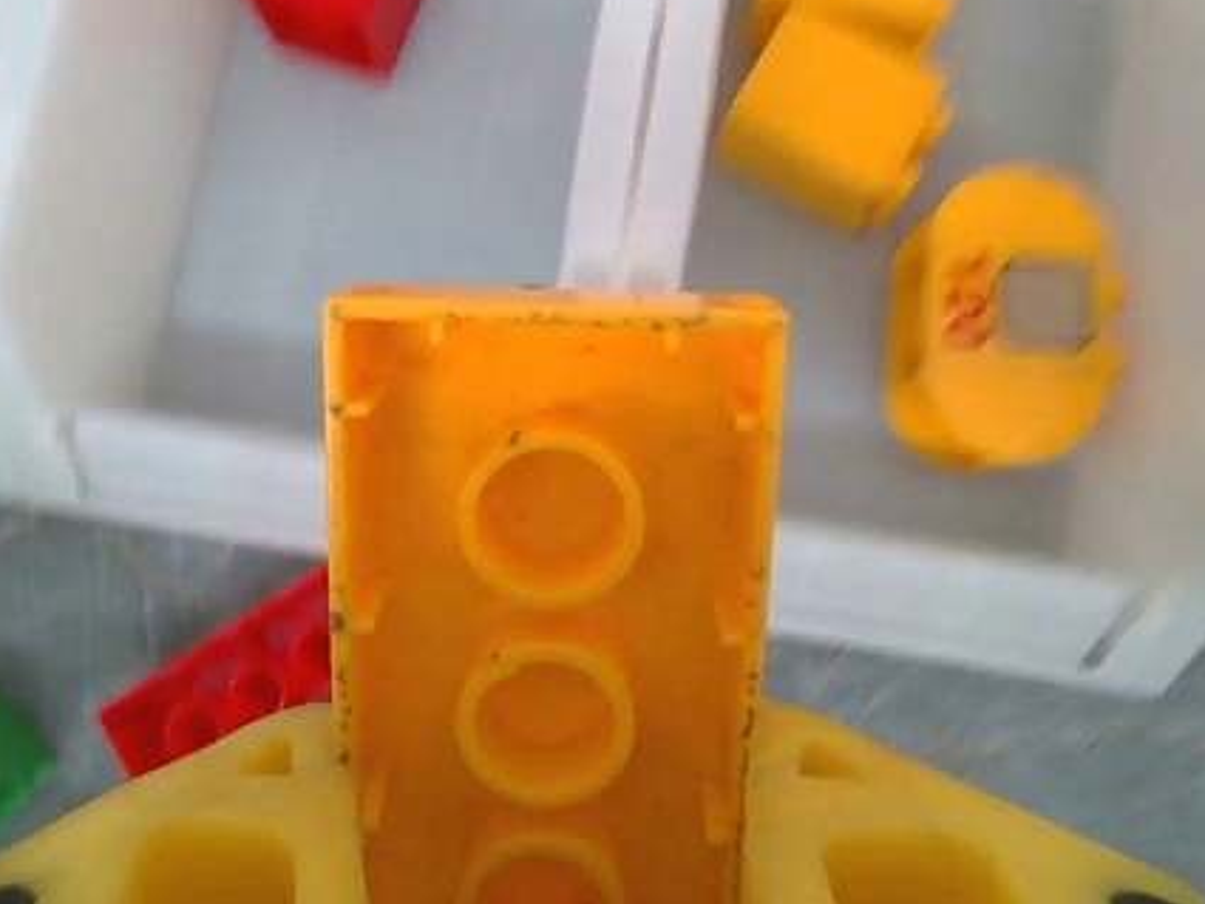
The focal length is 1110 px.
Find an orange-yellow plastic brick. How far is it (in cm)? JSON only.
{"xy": [551, 460], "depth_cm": 7.6}
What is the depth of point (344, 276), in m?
0.273
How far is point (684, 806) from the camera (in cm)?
7.6
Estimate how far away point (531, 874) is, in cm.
7.9
